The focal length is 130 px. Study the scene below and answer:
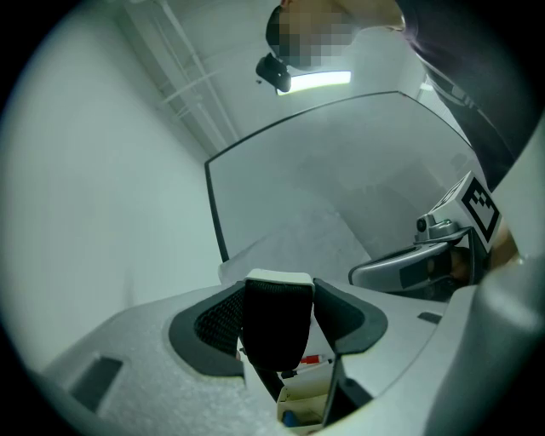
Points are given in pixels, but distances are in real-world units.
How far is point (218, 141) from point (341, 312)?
7.767 ft

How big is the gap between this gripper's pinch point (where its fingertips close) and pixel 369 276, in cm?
8.9

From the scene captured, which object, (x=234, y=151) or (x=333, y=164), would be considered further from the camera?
(x=234, y=151)

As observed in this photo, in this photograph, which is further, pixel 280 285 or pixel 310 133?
pixel 310 133

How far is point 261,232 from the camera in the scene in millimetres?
298

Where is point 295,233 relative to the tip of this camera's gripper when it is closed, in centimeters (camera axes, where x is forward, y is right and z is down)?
(14.1, 3.3, -2.1)

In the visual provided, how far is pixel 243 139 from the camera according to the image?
1.523 ft

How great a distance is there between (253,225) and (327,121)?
447 mm

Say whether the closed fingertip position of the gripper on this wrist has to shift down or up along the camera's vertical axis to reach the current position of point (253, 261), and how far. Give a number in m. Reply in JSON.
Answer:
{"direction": "down", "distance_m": 0.039}

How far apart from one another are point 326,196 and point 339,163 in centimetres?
11.2

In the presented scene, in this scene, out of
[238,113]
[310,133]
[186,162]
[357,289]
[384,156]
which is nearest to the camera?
[357,289]

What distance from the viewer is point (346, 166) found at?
300mm

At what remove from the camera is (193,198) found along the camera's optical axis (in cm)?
112.5

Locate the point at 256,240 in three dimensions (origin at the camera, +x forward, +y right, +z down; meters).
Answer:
(0.294, -0.041, 0.054)

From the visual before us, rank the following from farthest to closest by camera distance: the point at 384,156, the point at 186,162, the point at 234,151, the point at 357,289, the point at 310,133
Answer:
the point at 186,162 → the point at 234,151 → the point at 310,133 → the point at 384,156 → the point at 357,289

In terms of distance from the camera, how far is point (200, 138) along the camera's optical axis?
186.0cm

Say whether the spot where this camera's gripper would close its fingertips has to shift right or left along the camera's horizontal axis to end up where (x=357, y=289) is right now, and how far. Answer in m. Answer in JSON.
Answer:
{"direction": "right", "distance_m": 0.054}

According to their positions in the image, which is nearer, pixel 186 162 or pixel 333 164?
pixel 333 164

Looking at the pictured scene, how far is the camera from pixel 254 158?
15.77 inches

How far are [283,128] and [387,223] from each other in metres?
0.451

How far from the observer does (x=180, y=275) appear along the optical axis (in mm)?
597

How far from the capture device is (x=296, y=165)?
1.126 feet

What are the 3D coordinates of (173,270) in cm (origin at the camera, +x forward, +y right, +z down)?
(56.5, -54.5, 28.6)

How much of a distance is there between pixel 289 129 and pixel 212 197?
361mm

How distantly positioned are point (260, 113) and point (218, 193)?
2375mm

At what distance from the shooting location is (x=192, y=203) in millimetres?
1080

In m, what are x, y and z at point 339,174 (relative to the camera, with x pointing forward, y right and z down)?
(0.297, 0.164, -0.107)
